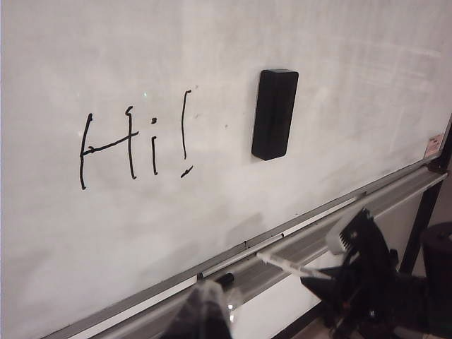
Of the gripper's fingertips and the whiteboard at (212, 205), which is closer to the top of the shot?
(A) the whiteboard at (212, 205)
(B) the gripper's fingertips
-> (A) the whiteboard at (212, 205)
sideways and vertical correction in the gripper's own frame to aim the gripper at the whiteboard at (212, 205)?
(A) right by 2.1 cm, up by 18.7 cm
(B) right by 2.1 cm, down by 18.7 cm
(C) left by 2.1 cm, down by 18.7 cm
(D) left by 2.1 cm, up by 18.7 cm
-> (C) left by 2.1 cm, down by 18.7 cm
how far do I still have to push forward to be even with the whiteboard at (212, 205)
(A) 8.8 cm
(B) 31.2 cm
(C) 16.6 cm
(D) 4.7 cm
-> (B) 31.2 cm
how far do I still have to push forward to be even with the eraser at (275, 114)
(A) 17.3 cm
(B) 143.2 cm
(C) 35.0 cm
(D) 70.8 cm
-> (C) 35.0 cm
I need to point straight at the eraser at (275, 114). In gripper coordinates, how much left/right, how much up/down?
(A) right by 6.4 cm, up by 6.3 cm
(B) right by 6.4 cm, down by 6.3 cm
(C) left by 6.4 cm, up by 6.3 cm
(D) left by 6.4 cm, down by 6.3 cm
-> (B) right by 6.4 cm, down by 6.3 cm
